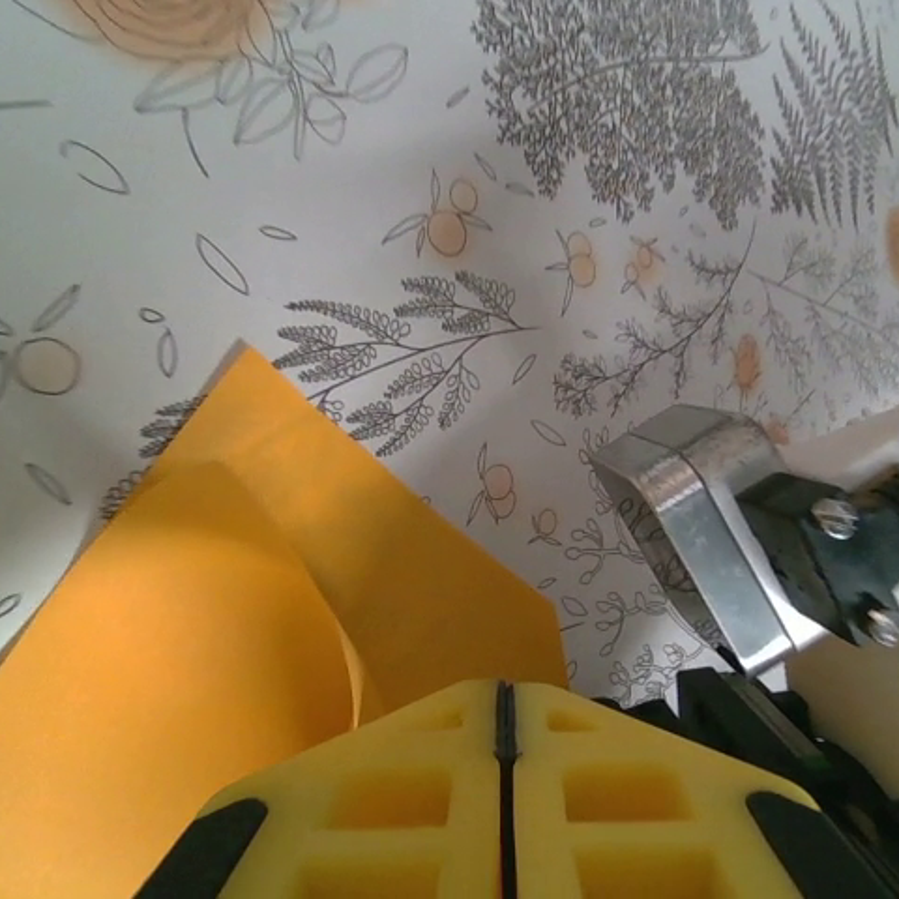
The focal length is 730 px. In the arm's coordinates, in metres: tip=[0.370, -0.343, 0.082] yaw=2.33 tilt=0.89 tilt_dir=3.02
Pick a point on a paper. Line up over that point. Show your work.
Paper: at (167, 637)
Spot straight below the gripper: (280, 649)
Gap right in the picture ≈ -0.021 m
Gap up in the picture ≈ 0.005 m
Picture right, in the arm's axes = (cos(yaw), sin(yaw)) = (cos(2.33), sin(2.33)) = (-0.688, 0.725)
Picture up, in the arm's axes = (-sin(yaw), cos(yaw)) = (-0.725, -0.688)
Move = gap right × picture right + gap up × picture up = -0.021 × (-0.688, 0.725) + 0.005 × (-0.725, -0.688) = (0.011, -0.019) m
New position = tip + move = (0.370, -0.343) + (0.011, -0.019) = (0.381, -0.362) m
Distance to move = √(0.011² + (-0.019)²) = 0.022 m
Lined up to begin with (within 0.02 m)? 0.022 ≥ 0.02, so no
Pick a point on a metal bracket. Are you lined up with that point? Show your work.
Metal bracket: at (710, 544)
Spot straight below the gripper: (280, 649)
Gap right in the picture ≈ 0.038 m
Gap up in the picture ≈ 0.020 m
Picture right, in the arm's axes = (cos(yaw), sin(yaw)) = (cos(2.33), sin(2.33)) = (-0.688, 0.725)
Picture up, in the arm's axes = (-sin(yaw), cos(yaw)) = (-0.725, -0.688)
Move = gap right × picture right + gap up × picture up = 0.038 × (-0.688, 0.725) + 0.020 × (-0.725, -0.688) = (-0.041, 0.014) m
New position = tip + move = (0.370, -0.343) + (-0.041, 0.014) = (0.329, -0.329) m
Distance to move = √((-0.041)² + 0.014²) = 0.043 m
Lined up (within 0.02 m)? 0.043 ≥ 0.02, so no
